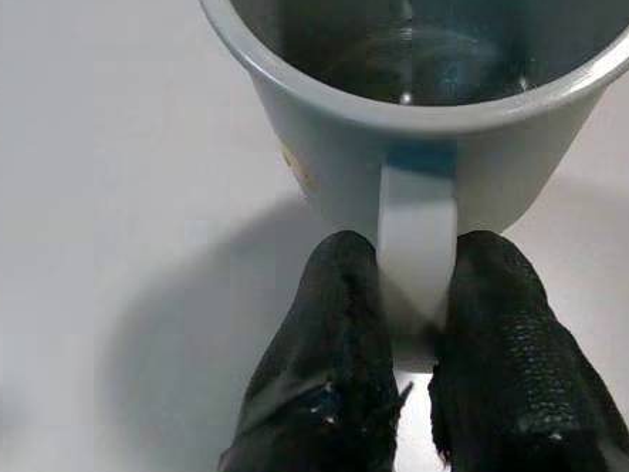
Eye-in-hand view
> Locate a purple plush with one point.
I can't tell, because I don't see any purple plush.
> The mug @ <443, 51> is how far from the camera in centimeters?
16.1 cm.
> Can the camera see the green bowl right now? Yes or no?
No.
